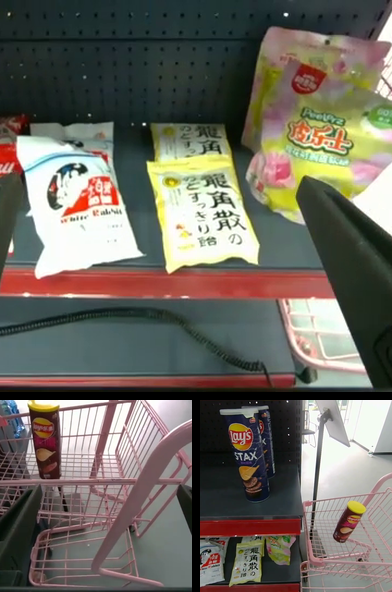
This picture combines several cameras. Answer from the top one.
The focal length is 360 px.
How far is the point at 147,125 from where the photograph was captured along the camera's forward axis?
597 mm

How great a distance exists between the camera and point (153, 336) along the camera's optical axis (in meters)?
0.728

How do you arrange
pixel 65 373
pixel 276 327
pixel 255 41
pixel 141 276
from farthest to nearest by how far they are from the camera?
pixel 276 327 > pixel 65 373 > pixel 255 41 > pixel 141 276

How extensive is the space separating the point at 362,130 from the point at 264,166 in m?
0.119

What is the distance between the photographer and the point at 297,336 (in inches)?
30.47

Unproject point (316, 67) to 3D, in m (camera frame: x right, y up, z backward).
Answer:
(0.152, 0.164, -0.492)

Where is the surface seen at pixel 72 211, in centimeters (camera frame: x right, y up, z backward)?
(-15.2, -2.0, -42.2)

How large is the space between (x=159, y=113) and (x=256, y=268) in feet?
0.953

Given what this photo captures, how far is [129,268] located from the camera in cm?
42.2

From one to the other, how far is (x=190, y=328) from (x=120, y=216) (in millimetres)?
404

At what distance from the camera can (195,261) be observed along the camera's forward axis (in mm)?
431

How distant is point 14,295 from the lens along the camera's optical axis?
0.414 metres

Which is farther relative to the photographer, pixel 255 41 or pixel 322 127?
pixel 255 41

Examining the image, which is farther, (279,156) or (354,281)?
(279,156)

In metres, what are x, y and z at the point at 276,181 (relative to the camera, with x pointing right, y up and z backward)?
(0.105, 0.019, -0.499)

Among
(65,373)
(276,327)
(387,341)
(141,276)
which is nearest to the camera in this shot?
(387,341)

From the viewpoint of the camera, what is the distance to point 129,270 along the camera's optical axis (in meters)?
0.421

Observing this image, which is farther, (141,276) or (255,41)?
(255,41)

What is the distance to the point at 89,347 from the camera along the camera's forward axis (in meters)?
0.693

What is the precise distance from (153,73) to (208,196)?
0.204m

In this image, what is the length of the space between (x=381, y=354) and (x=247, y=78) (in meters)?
0.516

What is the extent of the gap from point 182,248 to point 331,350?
50.5cm

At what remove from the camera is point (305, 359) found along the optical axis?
735 mm
